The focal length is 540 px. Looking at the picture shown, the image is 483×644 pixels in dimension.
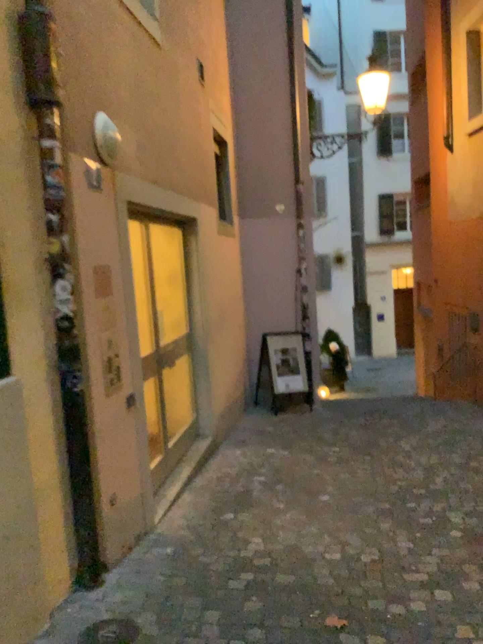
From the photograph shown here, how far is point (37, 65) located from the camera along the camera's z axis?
8.25 ft

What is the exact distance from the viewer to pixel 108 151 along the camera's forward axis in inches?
120

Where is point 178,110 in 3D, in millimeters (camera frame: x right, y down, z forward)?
(-554, -1829, 4805)

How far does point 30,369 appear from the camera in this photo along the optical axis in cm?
242

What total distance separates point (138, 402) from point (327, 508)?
1.56 metres

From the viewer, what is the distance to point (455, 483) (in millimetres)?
4277

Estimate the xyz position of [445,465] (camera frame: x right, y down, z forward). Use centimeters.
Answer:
(182, 134, 477)

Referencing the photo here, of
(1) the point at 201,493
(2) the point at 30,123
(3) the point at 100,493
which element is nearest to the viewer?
(2) the point at 30,123

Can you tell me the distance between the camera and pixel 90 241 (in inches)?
117

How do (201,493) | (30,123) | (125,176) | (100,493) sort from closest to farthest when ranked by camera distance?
(30,123) → (100,493) → (125,176) → (201,493)

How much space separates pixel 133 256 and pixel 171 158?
1349 millimetres

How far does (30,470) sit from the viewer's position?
2365 mm

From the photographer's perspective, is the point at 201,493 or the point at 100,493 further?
the point at 201,493

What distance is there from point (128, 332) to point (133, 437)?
671 millimetres

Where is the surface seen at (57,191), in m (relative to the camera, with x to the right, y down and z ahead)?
(-0.91, -0.62, 2.68)

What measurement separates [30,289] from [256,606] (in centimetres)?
181

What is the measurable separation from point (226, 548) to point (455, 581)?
1.28 meters

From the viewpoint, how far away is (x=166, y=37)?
4.50m

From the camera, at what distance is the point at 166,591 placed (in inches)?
106

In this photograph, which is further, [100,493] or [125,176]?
[125,176]

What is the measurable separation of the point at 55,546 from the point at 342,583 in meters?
1.44

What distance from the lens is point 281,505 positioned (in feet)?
13.0
